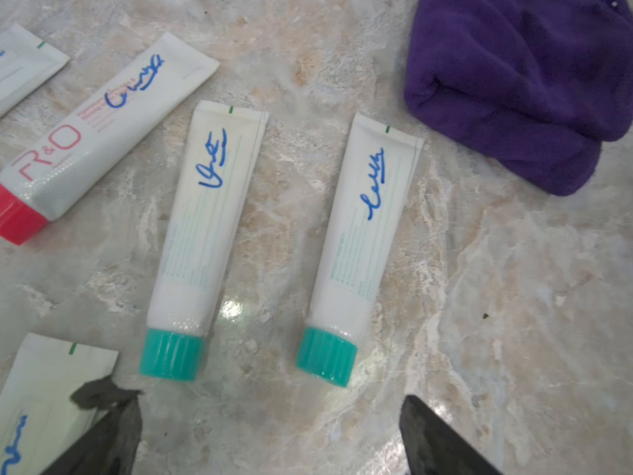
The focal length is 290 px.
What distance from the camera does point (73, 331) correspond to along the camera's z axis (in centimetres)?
14.1

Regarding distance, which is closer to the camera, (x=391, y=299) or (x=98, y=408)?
(x=98, y=408)

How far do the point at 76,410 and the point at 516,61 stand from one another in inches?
12.91

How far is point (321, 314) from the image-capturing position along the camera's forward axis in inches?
6.19

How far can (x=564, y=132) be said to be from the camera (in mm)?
220

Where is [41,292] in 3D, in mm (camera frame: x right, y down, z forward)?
(-154, 29, 143)

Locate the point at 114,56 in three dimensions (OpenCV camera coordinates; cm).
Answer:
(-14.4, -12.1, 18.9)

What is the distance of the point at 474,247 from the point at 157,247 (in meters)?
0.198

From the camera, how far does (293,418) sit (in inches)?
6.12

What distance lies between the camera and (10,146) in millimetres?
158

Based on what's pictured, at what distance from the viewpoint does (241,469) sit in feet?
0.473

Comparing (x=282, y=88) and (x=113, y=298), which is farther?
(x=282, y=88)

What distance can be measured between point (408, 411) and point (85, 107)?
22.0 centimetres

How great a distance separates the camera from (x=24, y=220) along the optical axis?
13.5cm

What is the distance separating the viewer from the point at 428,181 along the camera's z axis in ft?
0.690

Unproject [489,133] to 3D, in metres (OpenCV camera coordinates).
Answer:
(0.116, -0.067, 0.220)

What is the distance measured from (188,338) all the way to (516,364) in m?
0.188

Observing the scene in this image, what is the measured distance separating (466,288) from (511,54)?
15.3cm

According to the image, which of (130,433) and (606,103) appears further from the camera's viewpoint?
(606,103)

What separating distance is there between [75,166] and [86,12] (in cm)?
13.4

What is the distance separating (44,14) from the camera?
187 millimetres

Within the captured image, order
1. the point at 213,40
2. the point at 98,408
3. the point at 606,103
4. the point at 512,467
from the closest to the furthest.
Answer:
1. the point at 98,408
2. the point at 512,467
3. the point at 213,40
4. the point at 606,103

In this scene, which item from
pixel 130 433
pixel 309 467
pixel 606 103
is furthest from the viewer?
pixel 606 103
